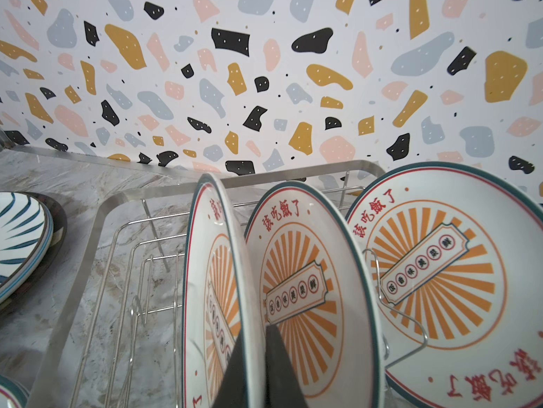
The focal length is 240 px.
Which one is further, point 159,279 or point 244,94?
point 244,94

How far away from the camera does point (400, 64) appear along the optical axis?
1.019 ft

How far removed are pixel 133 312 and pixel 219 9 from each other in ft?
1.186

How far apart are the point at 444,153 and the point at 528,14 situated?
6.36 inches

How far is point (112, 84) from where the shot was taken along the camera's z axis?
37.6 cm

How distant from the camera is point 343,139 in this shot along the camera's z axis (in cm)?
38.6

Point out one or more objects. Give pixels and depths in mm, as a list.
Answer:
- dish rack (98, 223): 211 mm

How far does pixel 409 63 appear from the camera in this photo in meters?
0.309

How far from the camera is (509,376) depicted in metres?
0.151

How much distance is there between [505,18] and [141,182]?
1.739 feet

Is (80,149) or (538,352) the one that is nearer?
(538,352)

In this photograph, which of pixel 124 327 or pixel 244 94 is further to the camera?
pixel 244 94

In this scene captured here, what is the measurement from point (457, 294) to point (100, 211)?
0.310 metres

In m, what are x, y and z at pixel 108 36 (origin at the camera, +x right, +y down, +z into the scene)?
(-0.238, -0.229, 0.331)

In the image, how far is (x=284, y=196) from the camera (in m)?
0.185

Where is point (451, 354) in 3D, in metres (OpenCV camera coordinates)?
(0.133, 0.104, 0.181)

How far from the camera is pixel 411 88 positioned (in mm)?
326

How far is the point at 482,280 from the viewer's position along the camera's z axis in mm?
171
